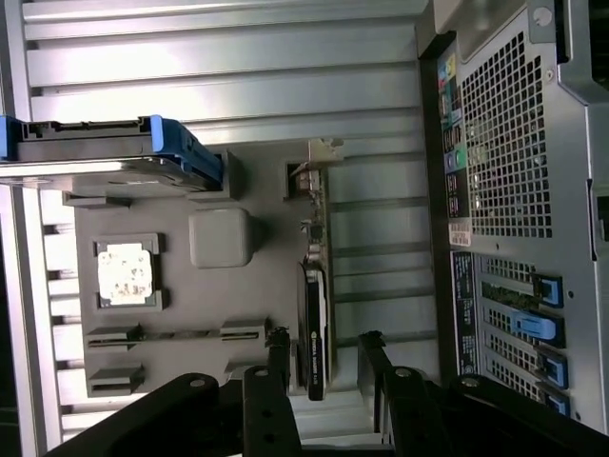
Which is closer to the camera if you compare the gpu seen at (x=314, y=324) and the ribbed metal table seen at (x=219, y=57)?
The gpu

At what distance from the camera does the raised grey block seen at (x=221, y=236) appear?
7.1 inches

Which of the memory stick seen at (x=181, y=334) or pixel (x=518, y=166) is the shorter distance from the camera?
Pixel (x=518, y=166)

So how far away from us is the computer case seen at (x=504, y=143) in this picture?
8.7 inches

